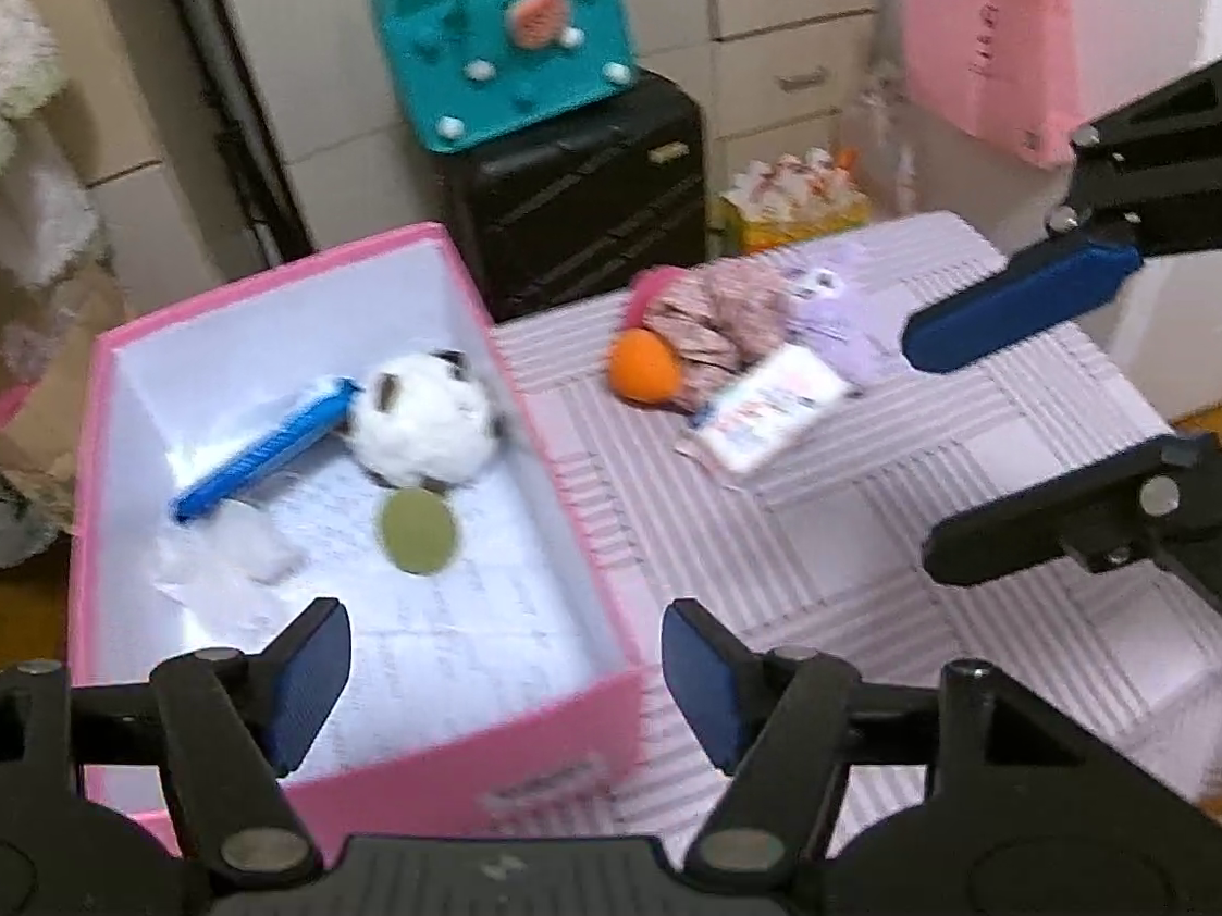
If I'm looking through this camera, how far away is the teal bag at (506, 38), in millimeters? 886 millimeters
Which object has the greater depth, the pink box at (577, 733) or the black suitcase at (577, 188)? the black suitcase
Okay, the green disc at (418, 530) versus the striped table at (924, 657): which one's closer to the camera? the striped table
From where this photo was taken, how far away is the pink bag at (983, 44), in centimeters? 89.8 centimeters
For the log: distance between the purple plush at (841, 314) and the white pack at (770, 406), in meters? 0.086 meters
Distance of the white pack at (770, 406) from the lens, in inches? 16.2 inches
